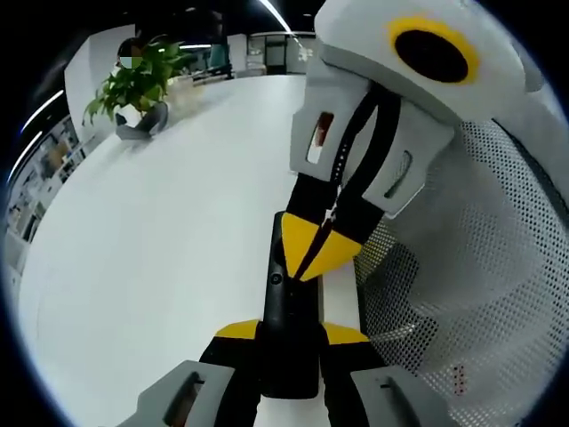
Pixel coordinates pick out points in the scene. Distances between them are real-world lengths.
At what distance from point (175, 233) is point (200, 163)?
13.7cm

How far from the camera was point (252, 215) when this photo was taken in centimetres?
19.3

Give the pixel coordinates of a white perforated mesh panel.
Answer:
(481,267)

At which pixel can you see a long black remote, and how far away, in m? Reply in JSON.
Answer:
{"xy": [298, 306], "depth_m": 0.132}

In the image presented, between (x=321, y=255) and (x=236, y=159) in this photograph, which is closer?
(x=321, y=255)

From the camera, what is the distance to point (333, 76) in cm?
7.0

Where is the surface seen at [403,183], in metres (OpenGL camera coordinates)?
(0.062, 0.025, -0.092)

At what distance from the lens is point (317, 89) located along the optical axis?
0.076 m

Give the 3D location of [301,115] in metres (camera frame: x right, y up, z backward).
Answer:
(0.004, 0.059, -0.086)

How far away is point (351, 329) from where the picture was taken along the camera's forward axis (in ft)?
0.303

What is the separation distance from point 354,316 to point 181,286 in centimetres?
15.0

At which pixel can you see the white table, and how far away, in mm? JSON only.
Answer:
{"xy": [160, 267], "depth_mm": 152}

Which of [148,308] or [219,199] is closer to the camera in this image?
[148,308]

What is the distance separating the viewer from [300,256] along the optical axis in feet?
0.412

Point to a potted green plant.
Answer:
(138, 84)

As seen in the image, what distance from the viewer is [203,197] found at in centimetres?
21.1

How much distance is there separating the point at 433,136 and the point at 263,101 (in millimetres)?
553

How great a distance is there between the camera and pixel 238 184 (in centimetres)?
22.4

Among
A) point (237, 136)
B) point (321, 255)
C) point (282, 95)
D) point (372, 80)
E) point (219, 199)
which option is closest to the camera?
point (372, 80)

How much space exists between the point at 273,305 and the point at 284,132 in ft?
0.992

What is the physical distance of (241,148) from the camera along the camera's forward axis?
28.1 centimetres
